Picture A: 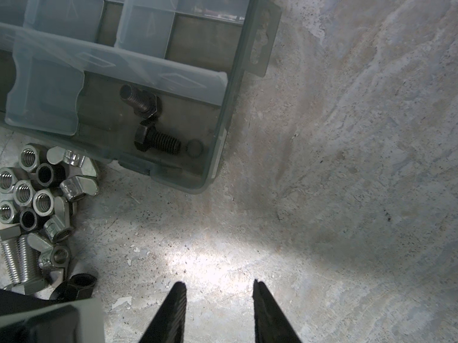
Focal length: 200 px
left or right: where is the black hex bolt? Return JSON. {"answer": "left"}
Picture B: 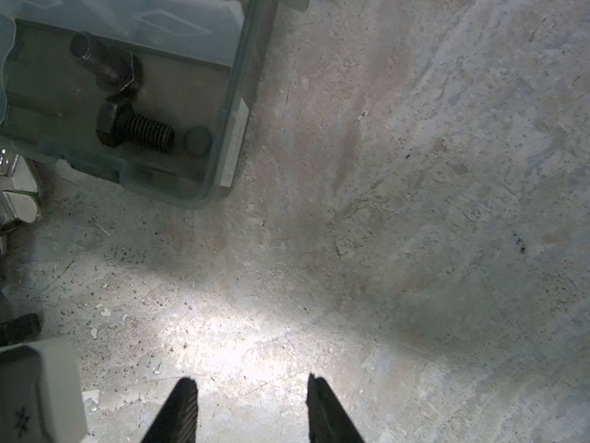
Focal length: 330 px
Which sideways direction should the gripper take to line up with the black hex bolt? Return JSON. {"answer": "left"}
